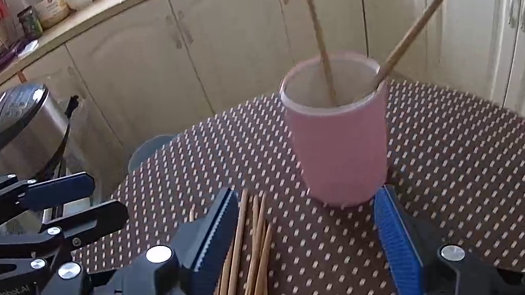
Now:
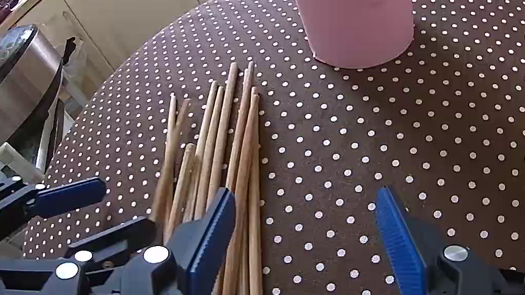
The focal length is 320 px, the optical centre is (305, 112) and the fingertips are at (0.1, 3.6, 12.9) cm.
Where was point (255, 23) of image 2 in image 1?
[261, 150]
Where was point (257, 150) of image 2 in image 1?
[267, 270]
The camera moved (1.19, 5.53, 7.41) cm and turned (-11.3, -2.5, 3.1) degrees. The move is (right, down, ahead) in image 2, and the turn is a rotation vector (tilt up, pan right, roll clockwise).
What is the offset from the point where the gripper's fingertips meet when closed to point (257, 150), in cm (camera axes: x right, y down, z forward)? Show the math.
Match in image 1: (267, 270)
Lens distortion: too large to triangulate
Depth ≈ 18.6 cm
Right of the camera = (x − centre x) × depth ÷ focal length = (257 − 305) × 18.6 ÷ 320 = -2.8 cm
Down from the camera = (y − centre y) × depth ÷ focal length = (150 − 112) × 18.6 ÷ 320 = 2.2 cm
From the fingertips = (right, down, depth) − fingertips = (-2.8, 2.2, 18.6) − (0.1, 3.6, 12.9) = (-2.9, -1.4, 5.7) cm
Between the fingers? no
